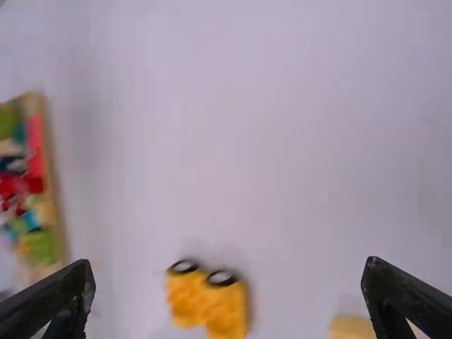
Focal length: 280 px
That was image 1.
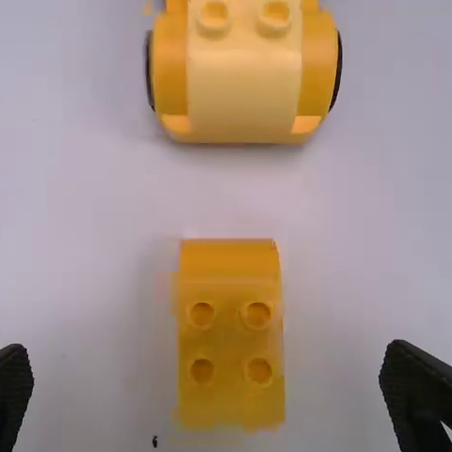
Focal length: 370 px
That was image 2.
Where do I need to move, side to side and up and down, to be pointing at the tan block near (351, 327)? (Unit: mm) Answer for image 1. 86 right, then 109 down
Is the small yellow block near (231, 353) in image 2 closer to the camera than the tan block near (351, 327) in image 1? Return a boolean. True
